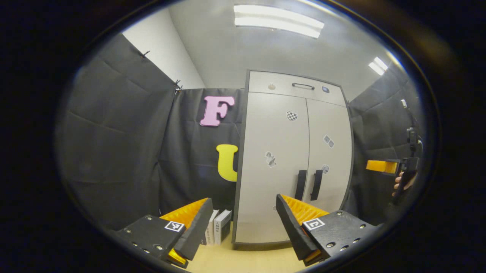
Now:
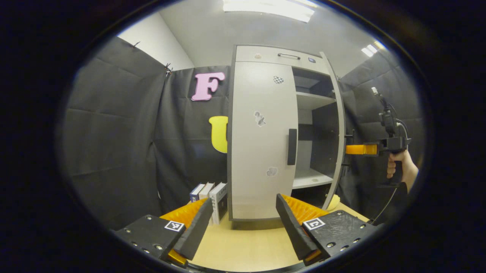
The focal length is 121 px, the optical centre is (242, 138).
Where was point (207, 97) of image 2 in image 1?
[216, 123]
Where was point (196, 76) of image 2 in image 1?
[206, 98]
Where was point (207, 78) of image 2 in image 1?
[216, 102]
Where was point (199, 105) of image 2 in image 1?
[207, 130]
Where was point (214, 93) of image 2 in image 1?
[223, 119]
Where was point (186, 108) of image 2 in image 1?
[194, 132]
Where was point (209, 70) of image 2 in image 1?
[218, 93]
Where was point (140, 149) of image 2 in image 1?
[145, 169]
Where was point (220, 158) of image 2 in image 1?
[225, 185]
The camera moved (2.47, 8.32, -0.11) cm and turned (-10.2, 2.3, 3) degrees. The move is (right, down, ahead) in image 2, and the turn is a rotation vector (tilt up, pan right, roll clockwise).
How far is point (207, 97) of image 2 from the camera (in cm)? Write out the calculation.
Same point in image 1: (216, 123)
Lens distortion: too large to triangulate
Depth ≈ 97.1 cm
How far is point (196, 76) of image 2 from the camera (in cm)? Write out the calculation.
Same point in image 1: (206, 98)
Lens distortion: too large to triangulate
Depth ≈ 97.2 cm
